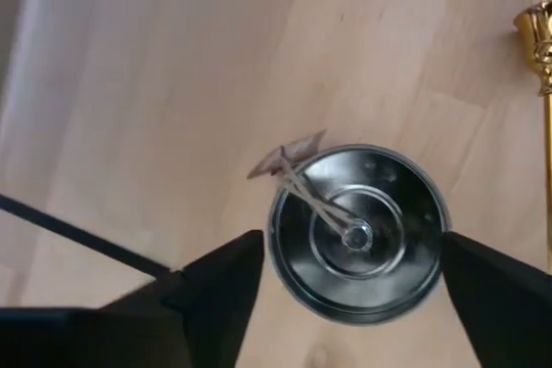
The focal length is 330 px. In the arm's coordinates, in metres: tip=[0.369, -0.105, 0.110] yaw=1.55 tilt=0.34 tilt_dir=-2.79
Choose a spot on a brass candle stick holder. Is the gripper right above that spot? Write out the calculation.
Brass candle stick holder: pixel (545, 21)
Going straight down, the gripper lands at: (357, 210)
Gap right in the picture: about 0.103 m
Gap up in the picture: about 0.107 m
Picture right, in the arm's axes = (cos(yaw), sin(yaw)) = (cos(1.55), sin(1.55)) = (0.021, 1.000)
Picture up, in the arm's axes = (-sin(yaw), cos(yaw)) = (-1.000, 0.021)
Move = gap right * picture right + gap up * picture up = 0.103 * (0.021, 1.000) + 0.107 * (-1.000, 0.021) = (-0.105, 0.105) m
Target = tip + move = (0.369, -0.105) + (-0.105, 0.105) = (0.264, 0.000) m
Distance to move = sqrt((-0.105)^2 + 0.105^2) = 0.148 m
Lined up (within 0.02 m)? 0.148 >= 0.02, so no
